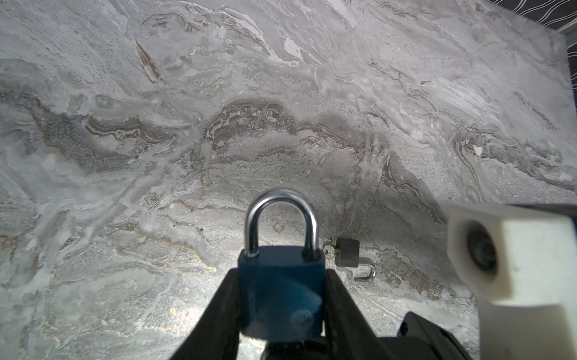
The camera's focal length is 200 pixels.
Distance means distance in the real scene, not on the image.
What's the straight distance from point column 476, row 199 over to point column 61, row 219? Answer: approx. 55.8 cm
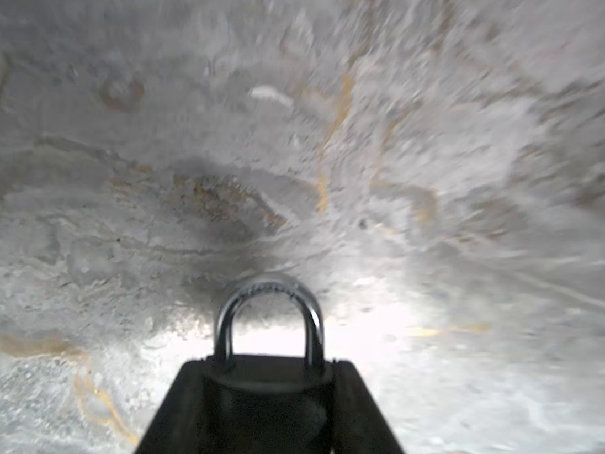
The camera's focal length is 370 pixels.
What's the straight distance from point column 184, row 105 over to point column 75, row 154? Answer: approx. 4.1 cm
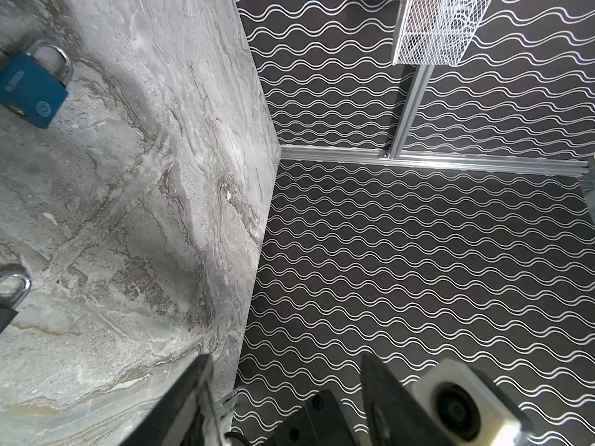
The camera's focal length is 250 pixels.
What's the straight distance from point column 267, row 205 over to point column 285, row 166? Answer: approx. 22.2 cm
